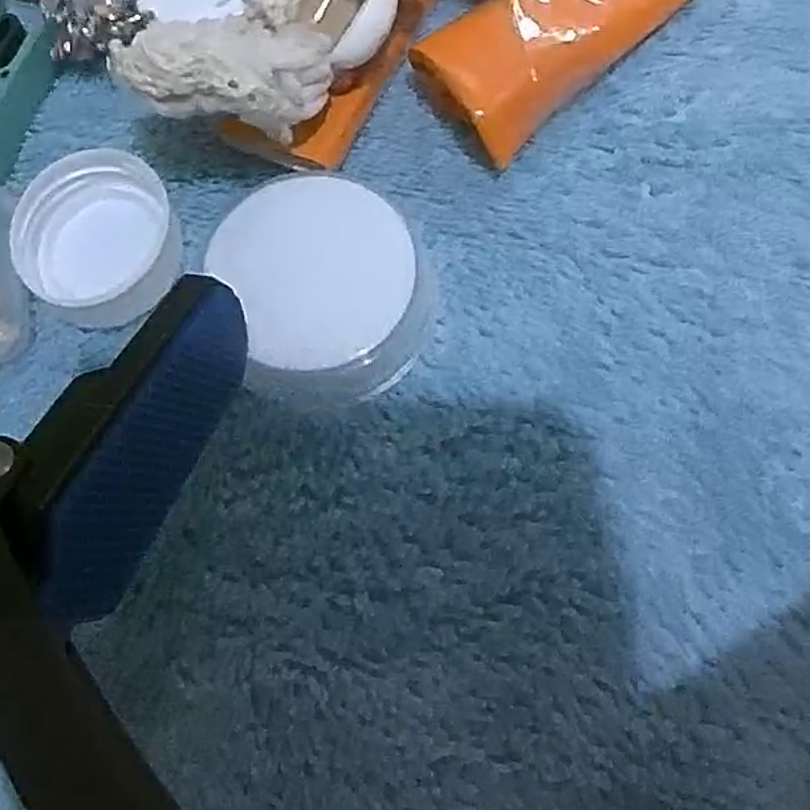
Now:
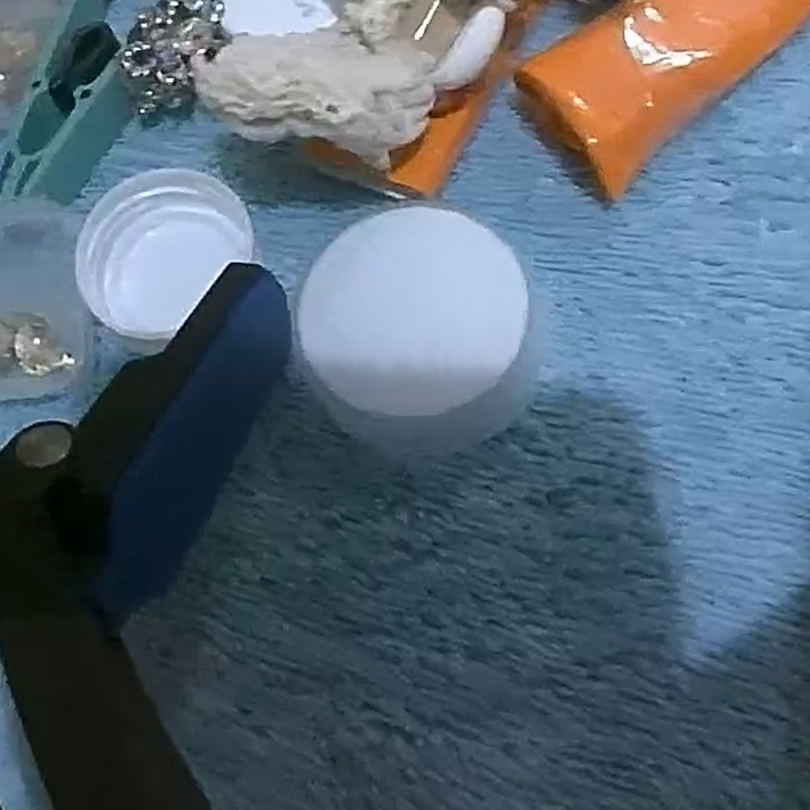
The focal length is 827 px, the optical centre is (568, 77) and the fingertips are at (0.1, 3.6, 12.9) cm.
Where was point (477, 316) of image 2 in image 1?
[368, 276]
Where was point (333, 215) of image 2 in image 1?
[243, 188]
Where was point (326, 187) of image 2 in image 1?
[238, 163]
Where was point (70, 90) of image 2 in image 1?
out of view
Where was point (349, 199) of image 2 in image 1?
[257, 173]
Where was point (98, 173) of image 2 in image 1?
[26, 151]
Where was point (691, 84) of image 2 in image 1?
[575, 59]
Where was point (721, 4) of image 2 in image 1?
out of view
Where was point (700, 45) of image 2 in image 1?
[584, 23]
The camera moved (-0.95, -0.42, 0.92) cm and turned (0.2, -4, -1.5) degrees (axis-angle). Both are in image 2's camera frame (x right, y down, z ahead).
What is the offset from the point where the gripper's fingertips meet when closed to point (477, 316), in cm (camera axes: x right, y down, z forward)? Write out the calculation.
Same point in image 1: (368, 276)
Lens distortion: too large to triangulate
Depth by eye ≈ 10.8 cm
Right of the camera = (x - centre x) × depth / focal length = (477 - 568) × 10.8 / 827 = -1.2 cm
Down from the camera = (y - centre y) × depth / focal length = (316 - 77) × 10.8 / 827 = 3.1 cm
From the fingertips = (right, down, depth) - fingertips = (-1.2, 3.1, 10.8) - (0.1, 3.6, 12.9) = (-1.3, -0.5, -2.1) cm
Between the fingers? yes
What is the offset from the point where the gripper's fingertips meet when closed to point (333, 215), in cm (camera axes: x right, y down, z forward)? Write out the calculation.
Same point in image 1: (243, 188)
Lens distortion: noticeable, but triangulation still works here
With the camera's turn undone = (243, 188) rotated by (-0.2, 4, 1.5) degrees = (305, 181)
Parallax in y = 181 - 215 = -34 px
Pixels from centre = 181 - 77 = 104 px
Depth = (focal length × move down - pixels from centre × move ahead) / parallax = (827 × (-0.42) - 104 × 0.92) / (-34) = (-347.34 - 95.68) / (-34) = -443.02 / (-34) = 13.0 cm
Right of the camera ≈ -3.8 cm
Down from the camera ≈ 2.3 cm
From the fingertips = (right, down, depth) - fingertips = (-3.8, 2.3, 13.0) - (0.1, 3.6, 12.9) = (-3.9, -1.3, 0.1) cm
Between the fingers? maybe
